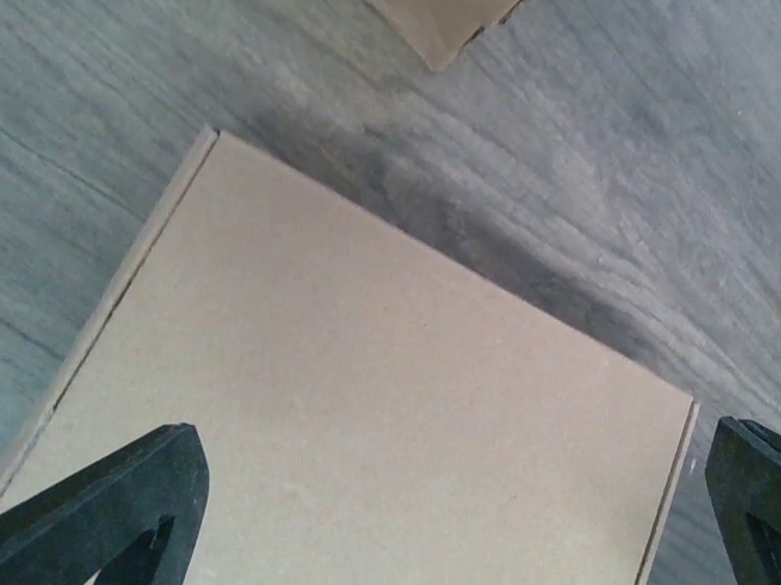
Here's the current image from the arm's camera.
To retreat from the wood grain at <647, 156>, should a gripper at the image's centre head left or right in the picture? left
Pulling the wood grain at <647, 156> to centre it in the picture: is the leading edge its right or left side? left
